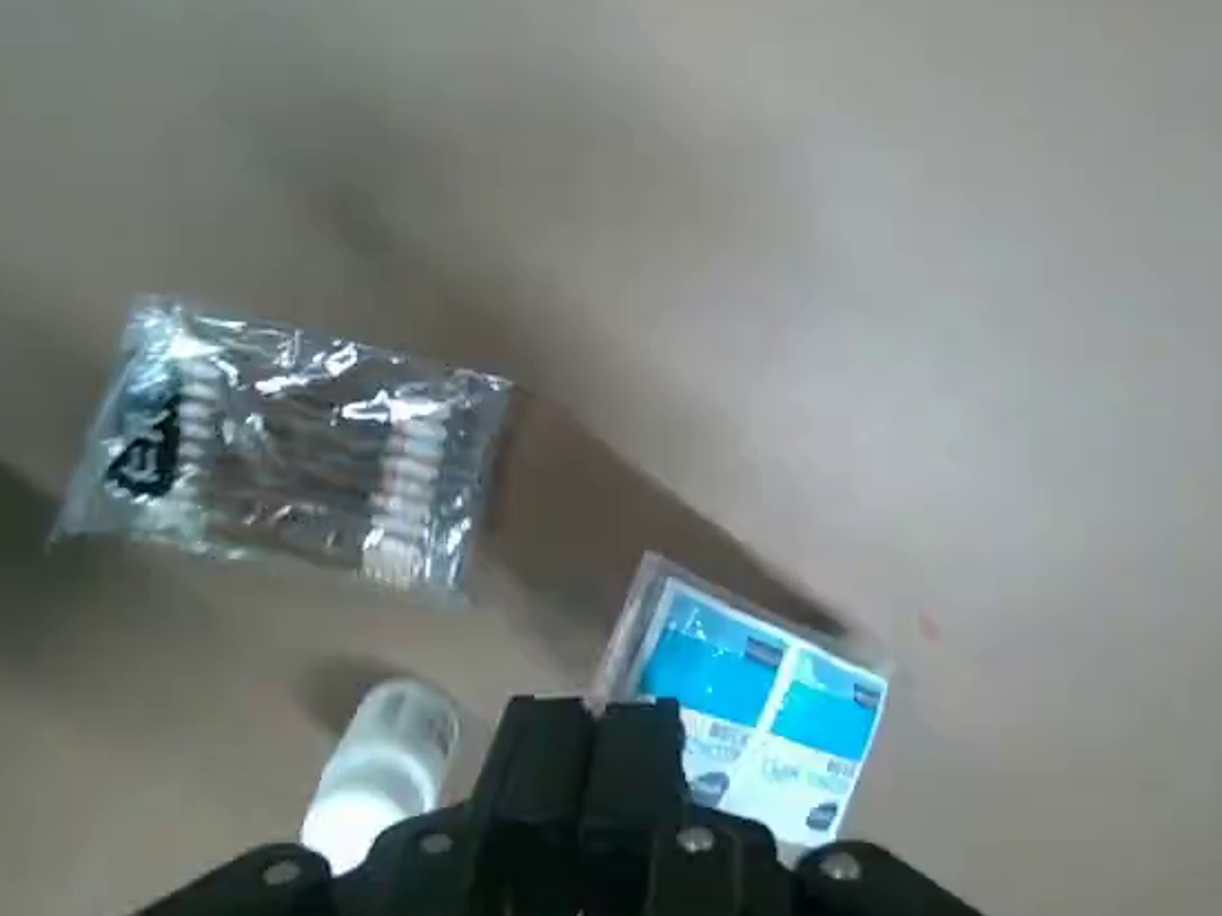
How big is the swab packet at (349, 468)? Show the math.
True span ≈ 11.5 cm
Opposite edges: (95, 415), (488, 498)
Apparent span = sqrt((488 - 95)^2 + (498 - 415)^2) = 402 px
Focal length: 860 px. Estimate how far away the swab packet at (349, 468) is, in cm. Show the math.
Depth = focal length * true span / apparent span = 860 * 11.5 / 402 = 24.6 cm
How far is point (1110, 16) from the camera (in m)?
0.223
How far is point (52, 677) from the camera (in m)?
0.268
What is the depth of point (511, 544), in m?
0.259
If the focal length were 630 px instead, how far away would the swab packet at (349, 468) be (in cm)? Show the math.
Depth = focal length * true span / apparent span = 630 * 11.5 / 402 = 18.0 cm
